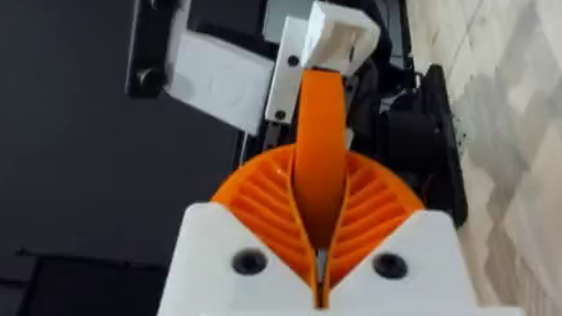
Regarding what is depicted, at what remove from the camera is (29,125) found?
2.297 meters

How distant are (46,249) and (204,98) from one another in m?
1.963

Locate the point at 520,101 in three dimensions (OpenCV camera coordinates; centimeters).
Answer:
(18.9, -4.5, 35.7)

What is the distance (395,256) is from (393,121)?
14.48 inches

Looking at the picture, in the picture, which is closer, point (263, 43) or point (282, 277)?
point (282, 277)

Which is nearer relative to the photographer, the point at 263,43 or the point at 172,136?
the point at 263,43

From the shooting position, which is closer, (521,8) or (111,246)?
(521,8)

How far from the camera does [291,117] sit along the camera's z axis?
0.323 metres

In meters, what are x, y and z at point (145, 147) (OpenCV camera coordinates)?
(-0.656, -0.055, 2.315)

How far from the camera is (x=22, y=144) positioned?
224.8 cm

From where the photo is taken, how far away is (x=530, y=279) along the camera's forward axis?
1.044ft

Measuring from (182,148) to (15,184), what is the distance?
0.741 m

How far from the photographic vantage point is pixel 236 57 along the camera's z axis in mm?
347

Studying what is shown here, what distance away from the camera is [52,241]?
81.07 inches

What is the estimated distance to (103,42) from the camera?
8.468 feet

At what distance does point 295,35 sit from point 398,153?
20.8cm

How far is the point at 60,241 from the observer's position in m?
2.062

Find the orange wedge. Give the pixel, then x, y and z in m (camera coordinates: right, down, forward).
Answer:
(320, 152), at (0.012, -0.002, 0.146)
